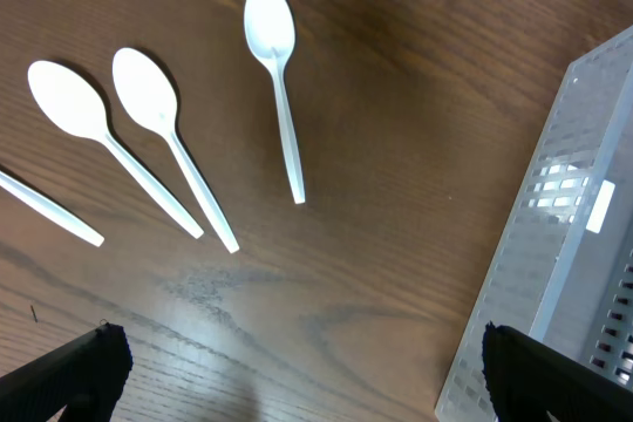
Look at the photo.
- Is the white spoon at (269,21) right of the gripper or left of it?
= left
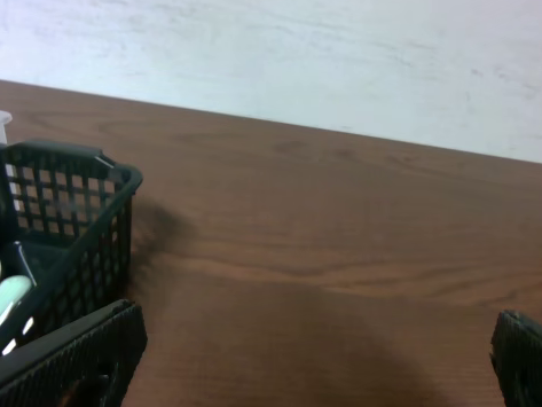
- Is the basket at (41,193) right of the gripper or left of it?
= left
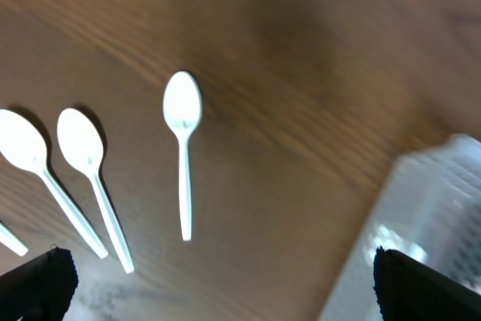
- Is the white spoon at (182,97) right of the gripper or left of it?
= left
